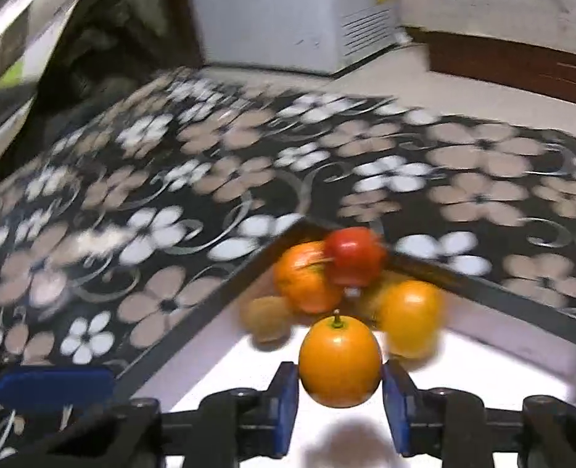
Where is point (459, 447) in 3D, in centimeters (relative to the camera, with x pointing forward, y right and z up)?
(6.8, 2.9, -3.6)

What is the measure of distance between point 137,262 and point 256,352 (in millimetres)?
138

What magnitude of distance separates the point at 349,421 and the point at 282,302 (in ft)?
0.246

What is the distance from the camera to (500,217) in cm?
30.2

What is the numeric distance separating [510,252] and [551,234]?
38 mm

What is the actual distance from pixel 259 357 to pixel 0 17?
3.412ft

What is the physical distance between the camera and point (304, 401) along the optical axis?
21.8cm

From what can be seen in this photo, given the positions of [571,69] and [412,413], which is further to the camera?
[571,69]

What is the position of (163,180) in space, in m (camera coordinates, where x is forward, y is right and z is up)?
(0.427, -0.120, 0.051)

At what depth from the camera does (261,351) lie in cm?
24.9

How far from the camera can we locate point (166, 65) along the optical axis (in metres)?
1.360

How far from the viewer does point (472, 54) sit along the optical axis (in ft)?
5.152

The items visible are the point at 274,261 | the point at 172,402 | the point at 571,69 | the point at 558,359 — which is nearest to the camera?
the point at 558,359

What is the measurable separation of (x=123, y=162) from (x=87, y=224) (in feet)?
0.359

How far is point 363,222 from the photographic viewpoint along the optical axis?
0.325 m

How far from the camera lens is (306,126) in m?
0.460

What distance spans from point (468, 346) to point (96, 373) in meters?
0.182

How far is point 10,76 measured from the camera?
2.883 ft

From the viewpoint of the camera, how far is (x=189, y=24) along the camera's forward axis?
2.093 metres

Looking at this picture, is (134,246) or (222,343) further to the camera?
(134,246)

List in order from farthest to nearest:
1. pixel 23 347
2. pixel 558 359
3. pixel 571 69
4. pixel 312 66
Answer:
pixel 312 66
pixel 571 69
pixel 23 347
pixel 558 359

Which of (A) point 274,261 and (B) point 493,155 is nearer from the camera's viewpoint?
(A) point 274,261

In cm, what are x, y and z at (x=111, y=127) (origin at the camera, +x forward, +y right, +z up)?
(57.1, -23.7, 14.3)
